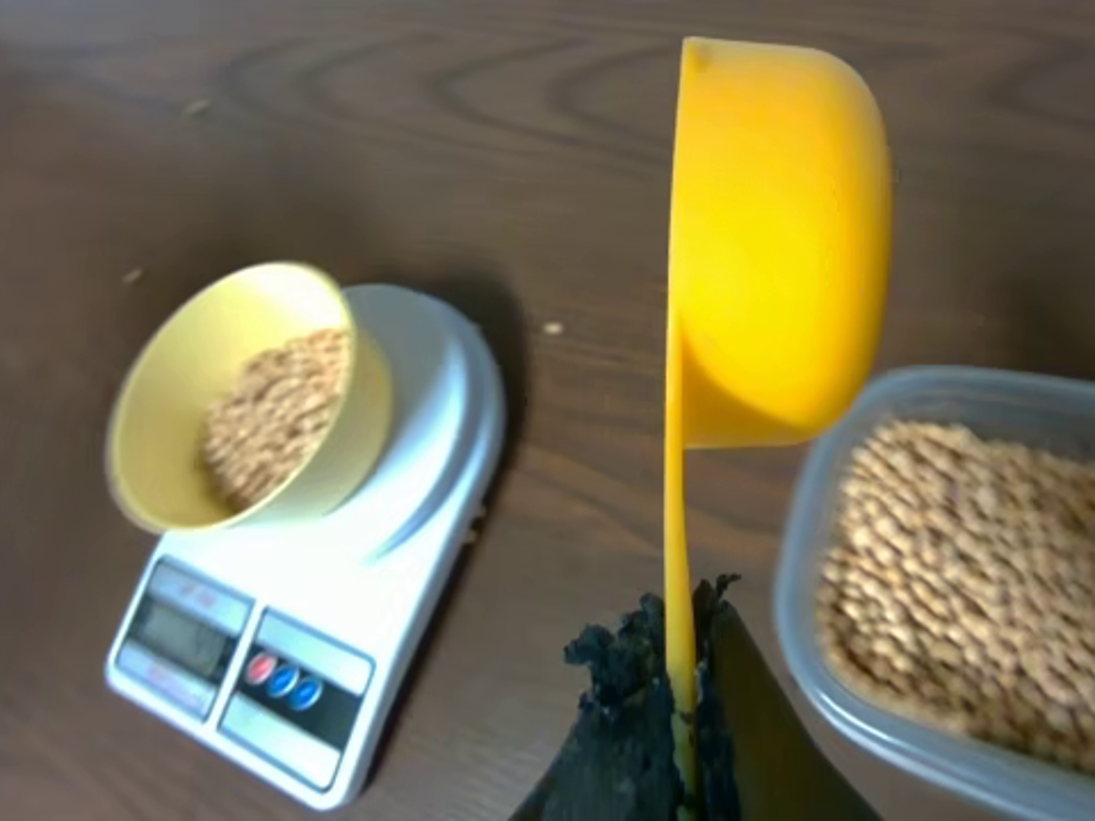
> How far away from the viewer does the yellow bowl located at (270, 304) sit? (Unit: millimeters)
336 millimeters.
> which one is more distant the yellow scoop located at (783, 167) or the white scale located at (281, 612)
The white scale.
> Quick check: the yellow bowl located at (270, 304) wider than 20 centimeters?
No.
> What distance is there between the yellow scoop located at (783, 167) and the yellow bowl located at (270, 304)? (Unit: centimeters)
29.8 centimeters.
